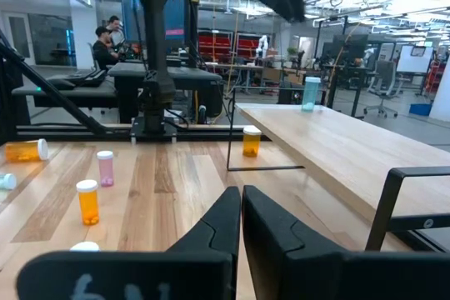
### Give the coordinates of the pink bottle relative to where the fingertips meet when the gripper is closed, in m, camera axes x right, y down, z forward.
(-0.206, -0.013, 0.363)

